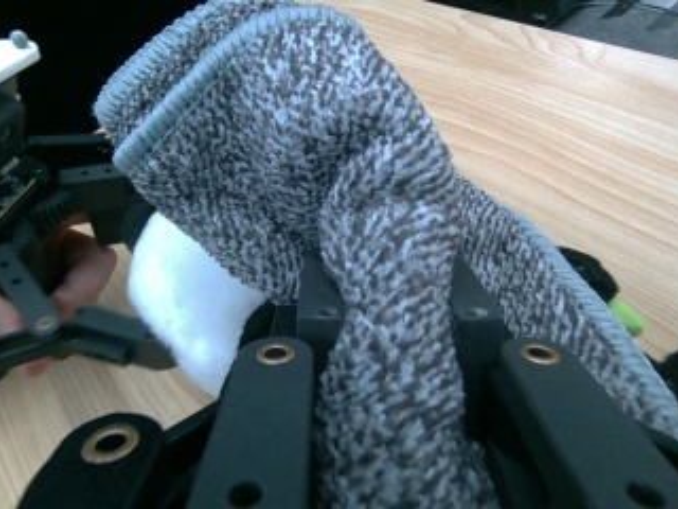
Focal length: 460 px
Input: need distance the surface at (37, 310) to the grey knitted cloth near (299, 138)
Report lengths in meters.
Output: Around 0.142 meters.
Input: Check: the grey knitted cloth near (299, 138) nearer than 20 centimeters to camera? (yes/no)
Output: Yes.
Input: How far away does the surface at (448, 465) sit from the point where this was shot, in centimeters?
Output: Around 6.5 centimeters.
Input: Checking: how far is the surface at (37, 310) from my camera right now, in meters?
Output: Around 0.170 meters.
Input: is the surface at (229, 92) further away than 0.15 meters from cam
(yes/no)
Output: No.
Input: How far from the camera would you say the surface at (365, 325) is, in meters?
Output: Around 0.073 meters.
